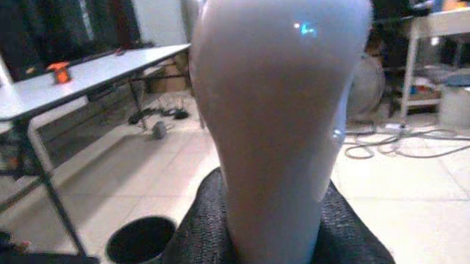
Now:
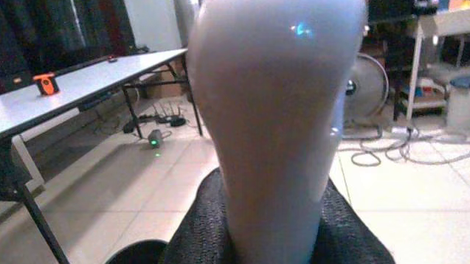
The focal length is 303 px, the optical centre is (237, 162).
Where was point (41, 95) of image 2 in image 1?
[54, 83]
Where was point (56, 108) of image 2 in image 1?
[70, 94]
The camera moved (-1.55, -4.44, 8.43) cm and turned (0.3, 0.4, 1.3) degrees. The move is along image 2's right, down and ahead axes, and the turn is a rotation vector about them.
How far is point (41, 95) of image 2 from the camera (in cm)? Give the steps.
Same point in image 1: (54, 83)
Lens distortion: small
Corrected for the turn = (54, 83) rotated by (-0.3, -0.4, -1.3) degrees = (50, 89)
Parallax in x = 50 - 41 = 9 px, too small to triangulate
Depth by eye ≈ 123.6 cm
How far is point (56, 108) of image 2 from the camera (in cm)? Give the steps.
Same point in image 1: (70, 94)
Lens distortion: small
Corrected for the turn = (70, 94) rotated by (-0.3, -0.4, -1.3) degrees = (66, 99)
Parallax in x = 66 - 56 = 10 px
Pixels from centre = 66 - 237 = -171 px
Depth = (focal length × move right - pixels from centre × move ahead) / parallax = (303 × (-1.55) - (-171) × 8.43) / 10 = (-469.65 - (-1441.53)) / 10 = 971.88 / 10 = 97.2 cm
